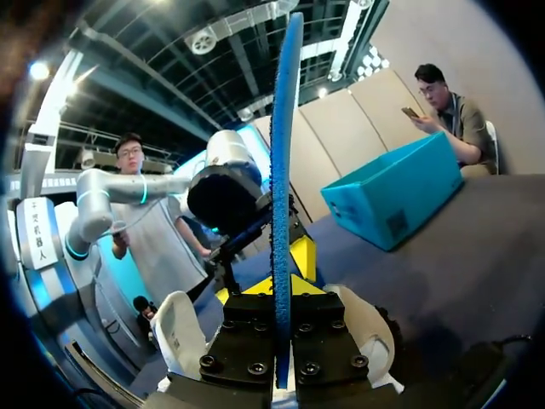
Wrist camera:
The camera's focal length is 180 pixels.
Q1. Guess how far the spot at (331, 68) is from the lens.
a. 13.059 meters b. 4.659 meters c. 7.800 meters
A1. b

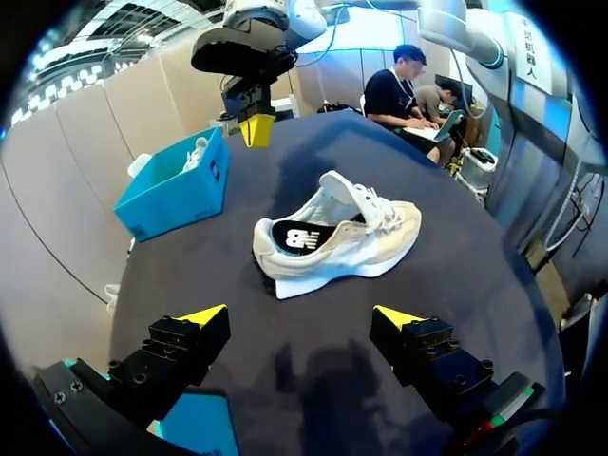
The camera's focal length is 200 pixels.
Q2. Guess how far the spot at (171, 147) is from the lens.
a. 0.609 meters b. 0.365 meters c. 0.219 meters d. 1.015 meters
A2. a

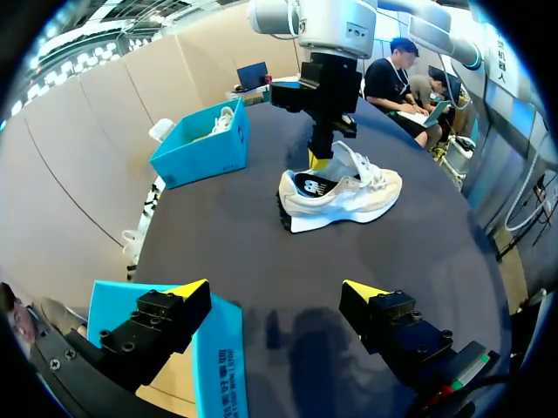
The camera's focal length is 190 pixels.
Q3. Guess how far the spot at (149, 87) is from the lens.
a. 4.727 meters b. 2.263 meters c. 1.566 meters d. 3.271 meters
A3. c

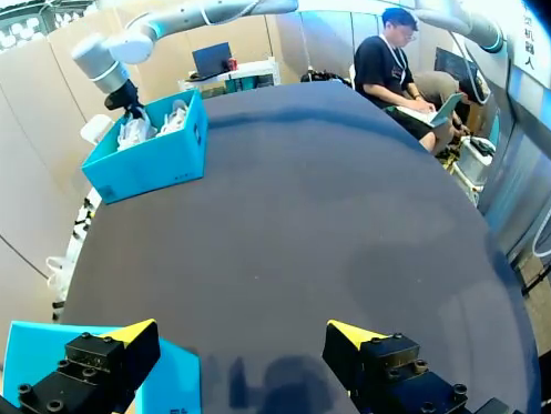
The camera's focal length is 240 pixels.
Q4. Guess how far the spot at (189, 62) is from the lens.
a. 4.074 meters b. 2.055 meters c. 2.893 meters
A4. b

